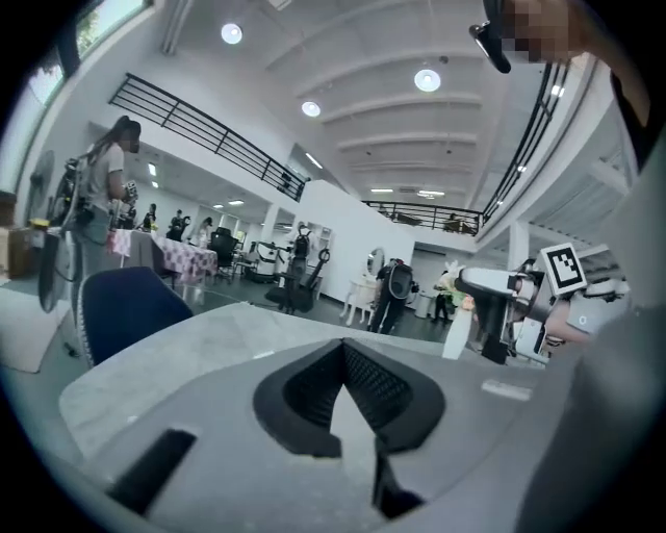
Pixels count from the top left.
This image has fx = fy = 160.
quick q: the point at column 346, row 145 farther from cam than the point at column 475, row 226? Answer: yep
Distance of the point at column 278, row 161 from the lens in meters? Answer: About 4.44 metres from the camera.
Range to the point at column 461, row 157 in meters? Answer: 4.30 metres.
